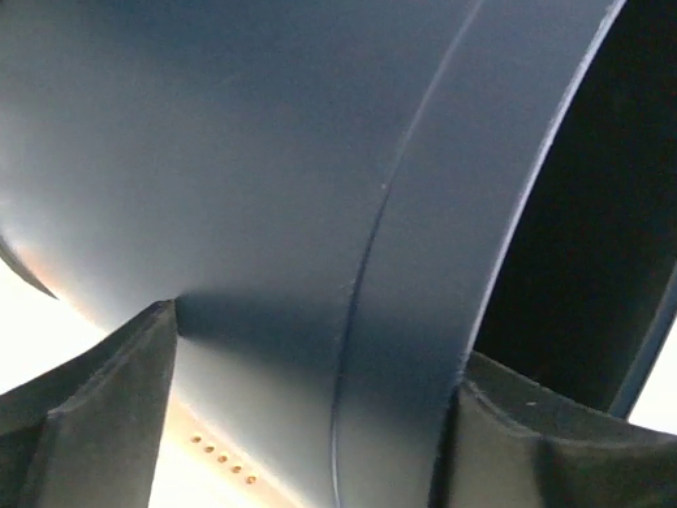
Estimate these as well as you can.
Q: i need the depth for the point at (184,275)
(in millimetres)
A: 135 mm
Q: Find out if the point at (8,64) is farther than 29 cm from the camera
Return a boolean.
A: False
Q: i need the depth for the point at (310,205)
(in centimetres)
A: 11.1 cm
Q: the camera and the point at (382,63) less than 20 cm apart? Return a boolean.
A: True
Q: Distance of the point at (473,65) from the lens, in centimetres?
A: 9.8 cm
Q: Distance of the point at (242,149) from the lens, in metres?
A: 0.120 m
